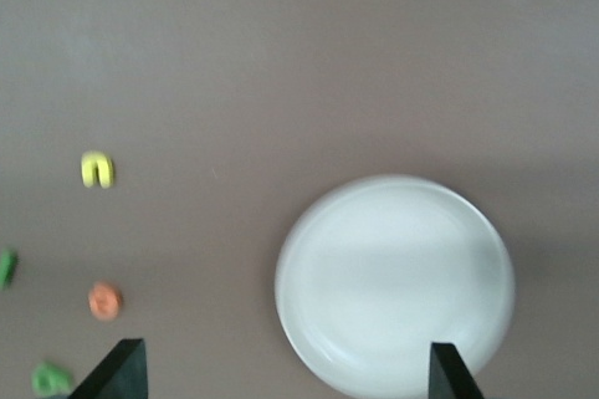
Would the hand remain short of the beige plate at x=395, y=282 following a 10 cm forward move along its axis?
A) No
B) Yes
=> B
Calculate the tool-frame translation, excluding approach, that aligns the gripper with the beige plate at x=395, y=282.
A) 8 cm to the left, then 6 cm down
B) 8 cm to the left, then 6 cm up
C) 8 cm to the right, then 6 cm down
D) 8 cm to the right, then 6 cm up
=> C
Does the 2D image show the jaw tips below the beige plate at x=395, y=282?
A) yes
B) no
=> A
